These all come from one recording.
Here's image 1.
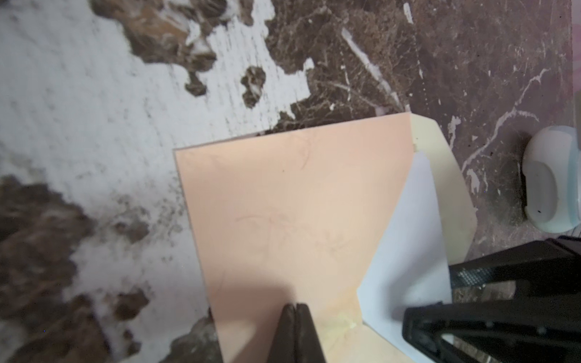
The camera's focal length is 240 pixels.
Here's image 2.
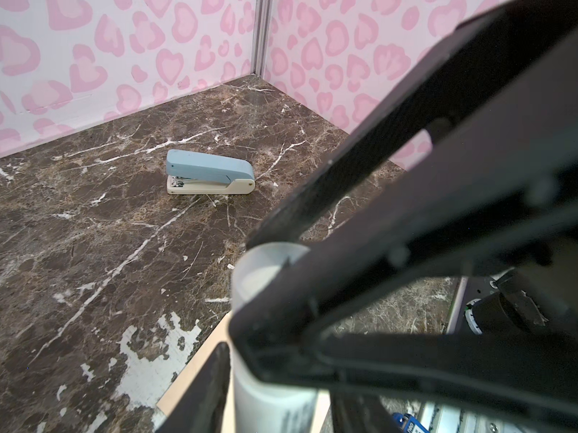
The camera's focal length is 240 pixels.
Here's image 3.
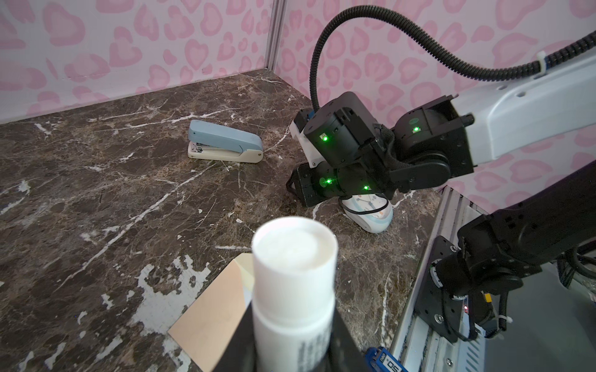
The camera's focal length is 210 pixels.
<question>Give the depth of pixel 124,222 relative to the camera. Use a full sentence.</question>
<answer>Along the camera's viewing axis, pixel 124,222 is 0.319 metres out.</answer>
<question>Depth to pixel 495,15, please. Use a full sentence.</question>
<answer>The camera sees pixel 495,15 at a depth of 0.433 metres.</answer>
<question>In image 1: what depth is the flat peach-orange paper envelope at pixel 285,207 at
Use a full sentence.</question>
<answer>The z-distance from the camera to the flat peach-orange paper envelope at pixel 285,207 is 0.095 metres.</answer>
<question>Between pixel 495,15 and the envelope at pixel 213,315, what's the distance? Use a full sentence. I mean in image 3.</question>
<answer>Between pixel 495,15 and the envelope at pixel 213,315, the distance is 0.739 metres.</answer>
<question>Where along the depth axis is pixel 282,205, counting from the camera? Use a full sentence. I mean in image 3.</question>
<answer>Pixel 282,205 has a depth from the camera of 0.415 metres.</answer>
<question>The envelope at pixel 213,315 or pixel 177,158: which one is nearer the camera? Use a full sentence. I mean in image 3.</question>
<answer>From the camera's viewpoint, the closer of the envelope at pixel 213,315 and pixel 177,158 is the envelope at pixel 213,315.</answer>
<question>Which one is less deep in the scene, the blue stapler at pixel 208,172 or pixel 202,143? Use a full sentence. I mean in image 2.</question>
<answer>For the blue stapler at pixel 208,172 versus pixel 202,143, closer to the camera is the blue stapler at pixel 208,172.</answer>
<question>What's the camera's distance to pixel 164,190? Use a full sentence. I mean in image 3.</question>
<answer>Pixel 164,190 appears at a camera distance of 0.370 metres.</answer>
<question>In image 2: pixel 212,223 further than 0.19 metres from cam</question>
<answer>Yes</answer>
